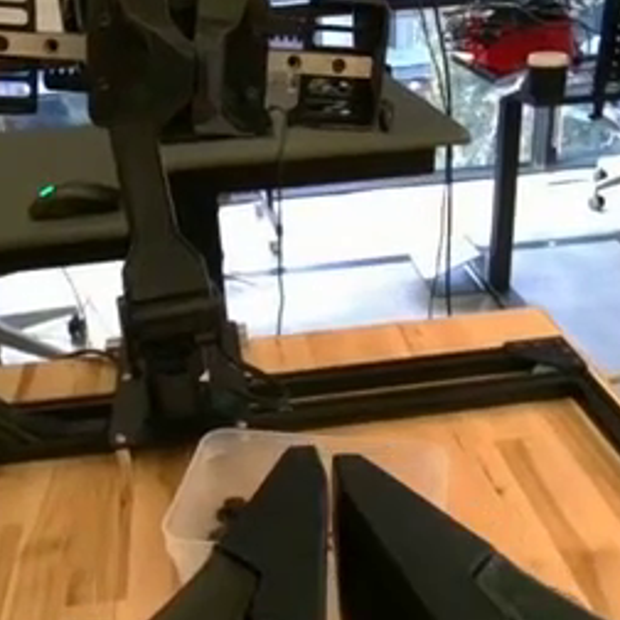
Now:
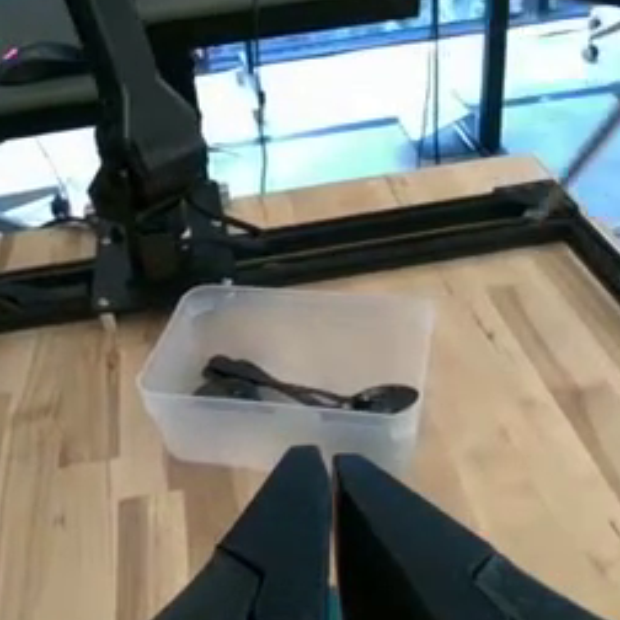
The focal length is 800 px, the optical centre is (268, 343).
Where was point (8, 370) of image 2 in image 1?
[21, 501]
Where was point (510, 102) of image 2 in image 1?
[519, 245]
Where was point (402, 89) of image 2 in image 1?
[414, 229]
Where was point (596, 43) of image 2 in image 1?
[602, 192]
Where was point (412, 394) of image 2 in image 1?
hidden
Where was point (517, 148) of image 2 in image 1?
[526, 291]
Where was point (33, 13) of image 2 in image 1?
[71, 153]
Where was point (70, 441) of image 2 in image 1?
[78, 579]
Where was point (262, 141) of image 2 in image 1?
[278, 272]
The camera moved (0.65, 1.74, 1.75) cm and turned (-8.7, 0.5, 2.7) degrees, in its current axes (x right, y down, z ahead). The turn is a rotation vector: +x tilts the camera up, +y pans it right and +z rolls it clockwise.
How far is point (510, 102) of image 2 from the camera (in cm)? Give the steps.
Match in image 1: (519, 245)
Lens distortion: small
Corrected for the turn = (519, 245) rotated by (8.7, -0.5, -2.7) degrees = (511, 107)
Parallax in y = 107 - 102 = 5 px, too small to triangulate
Estimated depth ≈ 310.4 cm
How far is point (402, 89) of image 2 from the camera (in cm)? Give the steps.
Match in image 1: (414, 229)
Lens distortion: small
Corrected for the turn = (414, 229) rotated by (8.7, -0.5, -2.7) degrees = (403, 95)
Parallax in y = 95 - 89 = 6 px, too small to triangulate
Estimated depth ≈ 322.7 cm
